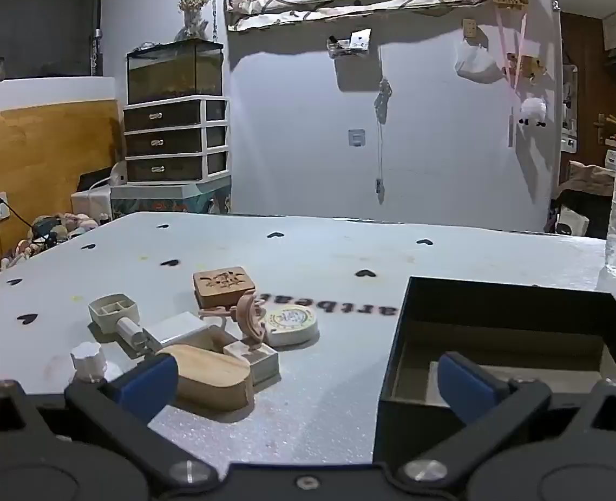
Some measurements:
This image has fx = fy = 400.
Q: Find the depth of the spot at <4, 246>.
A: 1.051 meters or so.
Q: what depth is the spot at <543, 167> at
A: Somewhere near 1.120 meters.
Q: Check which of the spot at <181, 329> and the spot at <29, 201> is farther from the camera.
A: The spot at <29, 201> is further.
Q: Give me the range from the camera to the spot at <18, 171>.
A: Depth: 1.089 meters.
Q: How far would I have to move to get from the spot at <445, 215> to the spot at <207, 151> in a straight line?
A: Roughly 0.808 meters.
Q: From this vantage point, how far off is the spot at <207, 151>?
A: The camera is 1.275 meters from the spot at <207, 151>.
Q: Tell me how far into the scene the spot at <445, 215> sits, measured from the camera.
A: The depth is 1.267 meters.
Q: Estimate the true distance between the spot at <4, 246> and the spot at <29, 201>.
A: Approximately 0.187 meters.
